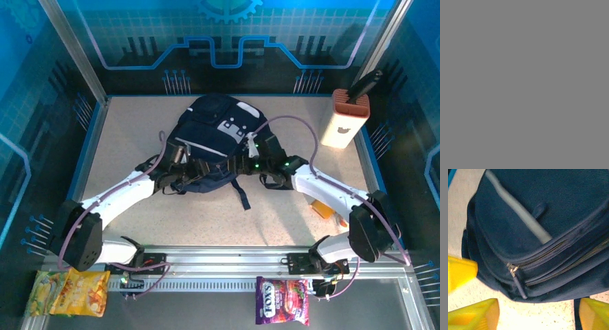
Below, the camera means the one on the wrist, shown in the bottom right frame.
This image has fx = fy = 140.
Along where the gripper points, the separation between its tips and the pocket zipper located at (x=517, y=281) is 0.058 metres.
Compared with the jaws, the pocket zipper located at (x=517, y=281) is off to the left.
